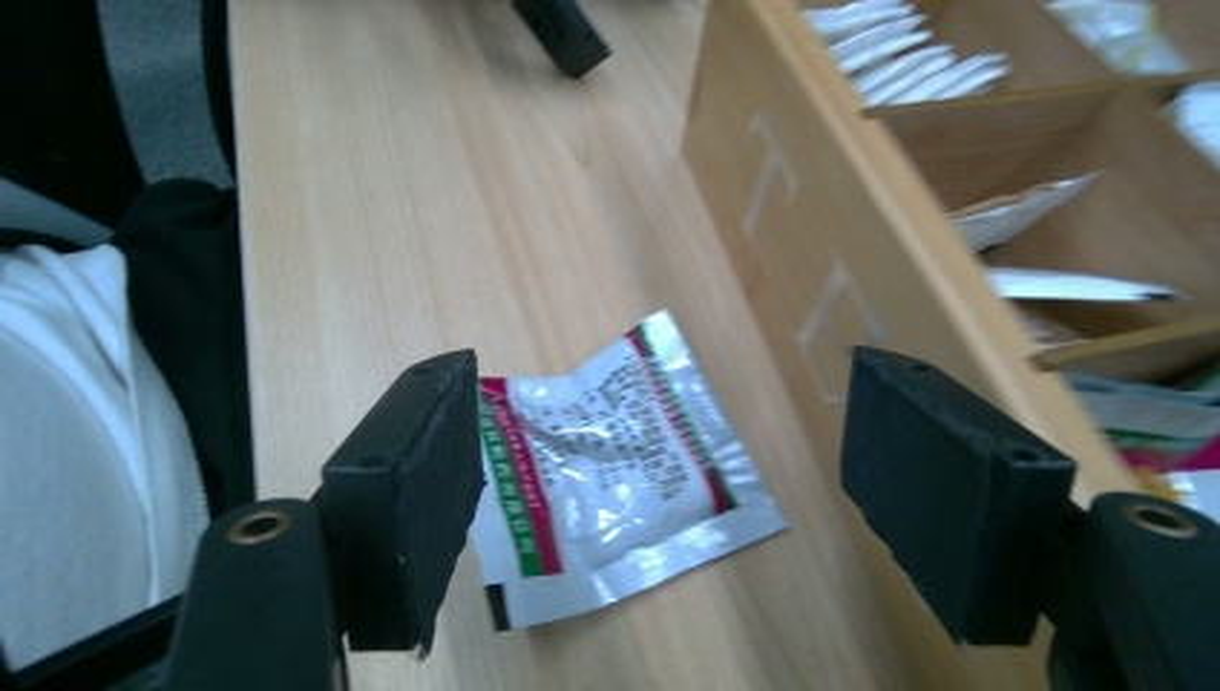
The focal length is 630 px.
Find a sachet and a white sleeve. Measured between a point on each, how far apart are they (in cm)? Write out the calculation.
Sachet: at (620, 444), depth ≈ 16.7 cm
White sleeve: at (73, 433), depth ≈ 18.0 cm
Offset in the image plane ≈ 15.9 cm
Depth offset = 18.0 − 16.7 = 1.3 cm
Total distance = √(offset in the image plane² + depth offset²) = √(15.9² + 1.3²) = 16.0 cm
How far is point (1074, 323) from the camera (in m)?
0.16
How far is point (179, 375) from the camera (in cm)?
23.0
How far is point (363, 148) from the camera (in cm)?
23.9
